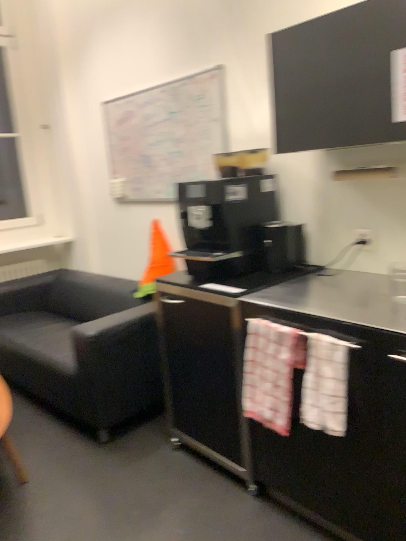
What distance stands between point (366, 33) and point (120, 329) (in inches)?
64.3

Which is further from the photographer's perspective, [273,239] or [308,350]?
[273,239]

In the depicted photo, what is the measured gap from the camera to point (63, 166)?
3.59 metres

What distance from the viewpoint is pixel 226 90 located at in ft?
8.06

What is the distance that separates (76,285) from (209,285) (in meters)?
1.75

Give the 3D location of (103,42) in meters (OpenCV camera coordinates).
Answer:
(-0.73, -1.64, 3.34)

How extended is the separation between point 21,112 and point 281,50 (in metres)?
2.72

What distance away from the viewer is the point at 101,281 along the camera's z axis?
340cm

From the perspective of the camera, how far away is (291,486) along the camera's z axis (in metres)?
1.73

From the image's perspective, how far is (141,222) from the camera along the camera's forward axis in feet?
10.4

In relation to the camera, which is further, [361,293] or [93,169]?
[93,169]

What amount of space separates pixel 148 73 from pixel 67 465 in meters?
2.37

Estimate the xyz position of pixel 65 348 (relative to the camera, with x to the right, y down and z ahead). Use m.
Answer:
(-0.82, 0.51, 2.74)

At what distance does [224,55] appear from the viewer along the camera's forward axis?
2.45 m

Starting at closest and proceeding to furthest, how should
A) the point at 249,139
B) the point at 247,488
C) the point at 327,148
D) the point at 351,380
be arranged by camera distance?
1. the point at 351,380
2. the point at 327,148
3. the point at 247,488
4. the point at 249,139

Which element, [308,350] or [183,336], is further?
[183,336]

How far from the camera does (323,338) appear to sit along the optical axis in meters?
1.45

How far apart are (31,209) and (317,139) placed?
2983 millimetres

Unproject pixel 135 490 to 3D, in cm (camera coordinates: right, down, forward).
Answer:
(-30, 102, 205)

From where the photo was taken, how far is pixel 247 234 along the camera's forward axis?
218 centimetres

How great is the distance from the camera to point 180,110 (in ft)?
8.98

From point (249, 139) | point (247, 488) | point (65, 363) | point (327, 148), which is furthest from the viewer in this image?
point (65, 363)

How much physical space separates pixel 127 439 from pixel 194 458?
44 centimetres
